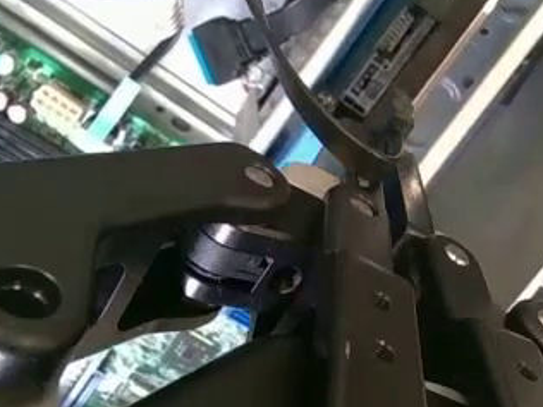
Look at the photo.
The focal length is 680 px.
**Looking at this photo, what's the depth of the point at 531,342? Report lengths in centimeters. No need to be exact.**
10 centimeters

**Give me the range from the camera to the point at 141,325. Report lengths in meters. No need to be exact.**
0.10 meters

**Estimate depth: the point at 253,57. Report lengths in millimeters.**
244 millimeters

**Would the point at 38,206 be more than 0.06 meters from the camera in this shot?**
Yes

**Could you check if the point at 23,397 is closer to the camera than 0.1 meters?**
Yes

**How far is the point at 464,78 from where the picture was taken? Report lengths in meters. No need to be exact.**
0.32 meters

